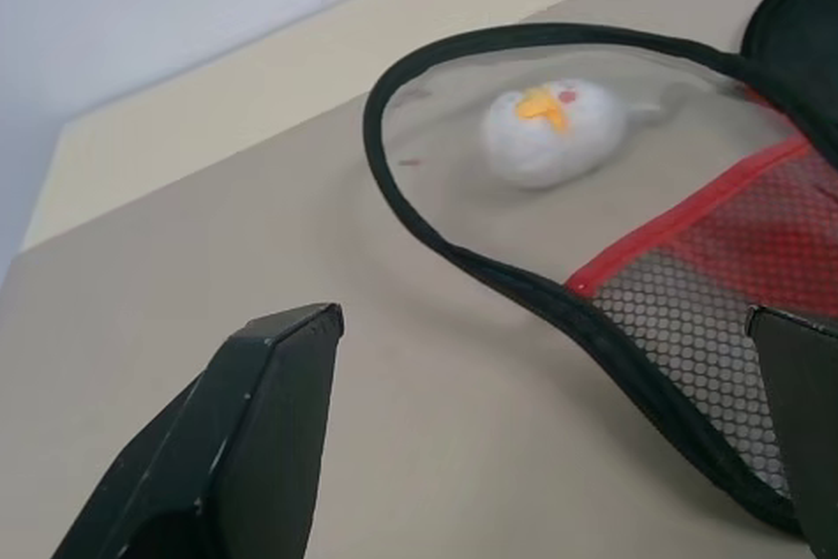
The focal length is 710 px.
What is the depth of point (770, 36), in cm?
34.5
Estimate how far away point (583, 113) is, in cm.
29.8
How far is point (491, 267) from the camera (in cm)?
23.2
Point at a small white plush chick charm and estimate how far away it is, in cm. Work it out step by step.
Position in the image: (547, 133)
Endpoints: (486, 150), (628, 114)
Size in pixels = sqrt((628 - 486)**2 + (150 - 114)**2) = 146 px
Actual size ~ 6.7 cm
Depth = focal length * actual size / size in pixels = 710 * 6.7 / 146 = 32.6 cm
